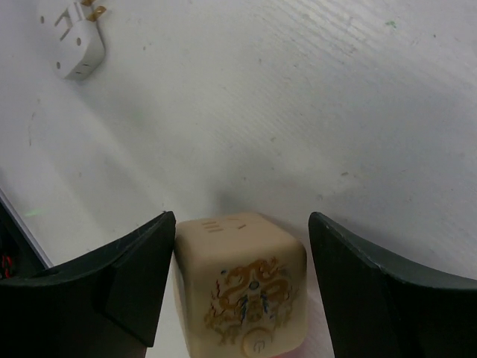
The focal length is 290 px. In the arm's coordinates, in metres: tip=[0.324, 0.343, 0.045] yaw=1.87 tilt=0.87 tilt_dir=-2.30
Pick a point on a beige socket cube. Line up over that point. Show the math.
Beige socket cube: pixel (241, 268)
Spot straight below the gripper: (241, 218)
Offset right in the picture ≈ 0.018 m
Offset up in the picture ≈ -0.011 m
Picture right, in the arm's axes = (cos(yaw), sin(yaw)) = (cos(1.87), sin(1.87)) = (-0.295, 0.956)
Picture up, in the arm's axes = (-sin(yaw), cos(yaw)) = (-0.956, -0.295)
Move = offset right × picture right + offset up × picture up = 0.018 × (-0.295, 0.956) + (-0.011) × (-0.956, -0.295) = (0.005, 0.020) m
Goal = tip + move = (0.324, 0.343) + (0.005, 0.020) = (0.329, 0.363) m
Distance to move = √(0.005² + 0.020²) = 0.021 m
Already lined up (within 0.02 m)? 0.021 ≥ 0.02, so no
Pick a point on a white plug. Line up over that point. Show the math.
White plug: pixel (67, 22)
Spot straight below the gripper: (241, 218)
Offset right in the picture ≈ -0.163 m
Offset up in the picture ≈ 0.129 m
Picture right, in the arm's axes = (cos(yaw), sin(yaw)) = (cos(1.87), sin(1.87)) = (-0.295, 0.956)
Picture up, in the arm's axes = (-sin(yaw), cos(yaw)) = (-0.956, -0.295)
Move = offset right × picture right + offset up × picture up = -0.163 × (-0.295, 0.956) + 0.129 × (-0.956, -0.295) = (-0.075, -0.194) m
Goal = tip + move = (0.324, 0.343) + (-0.075, -0.194) = (0.249, 0.149) m
Distance to move = √((-0.075)² + (-0.194)²) = 0.208 m
Already lined up (within 0.02 m)? 0.208 ≥ 0.02, so no
